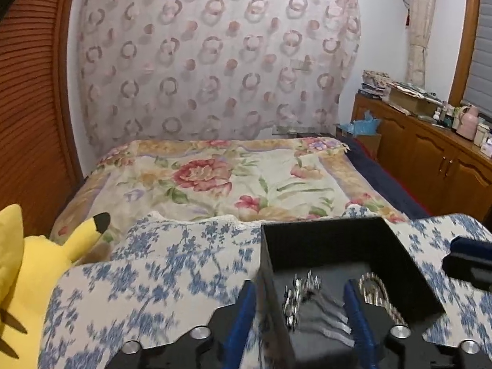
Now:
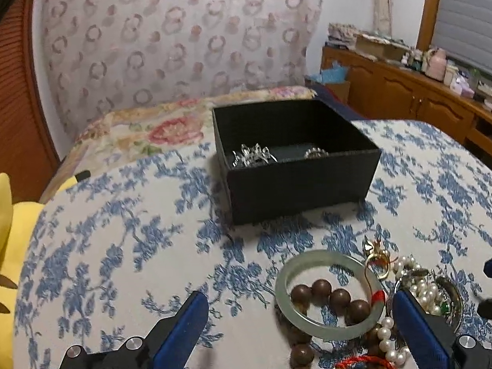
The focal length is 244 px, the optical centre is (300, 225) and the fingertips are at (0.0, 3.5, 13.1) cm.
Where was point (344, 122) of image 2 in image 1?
[404, 253]
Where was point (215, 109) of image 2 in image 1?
[264, 224]
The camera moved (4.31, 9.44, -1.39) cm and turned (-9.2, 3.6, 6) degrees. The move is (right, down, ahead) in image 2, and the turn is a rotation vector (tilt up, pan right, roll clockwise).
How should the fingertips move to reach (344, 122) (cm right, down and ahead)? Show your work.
Same point in image 1: (404, 253)
Lens distortion: too large to triangulate
Depth ≈ 23.2 cm
Right of the camera ≈ 4.4 cm
Down from the camera ≈ -10.5 cm
From the fingertips = (right, down, depth) - fingertips = (4.4, -10.5, 23.2) - (0.0, 3.5, 13.1) = (4.4, -14.0, 10.1) cm
Between the fingers? no
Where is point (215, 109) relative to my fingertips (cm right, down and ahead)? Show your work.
Same point in image 1: (264, 224)
Lens distortion: too large to triangulate
Depth ≈ 22.6 cm
Right of the camera ≈ -9.0 cm
Down from the camera ≈ -12.2 cm
From the fingertips = (right, down, depth) - fingertips = (-9.0, -12.2, 22.6) - (0.0, 3.5, 13.1) = (-9.0, -15.7, 9.5) cm
Between the fingers? no
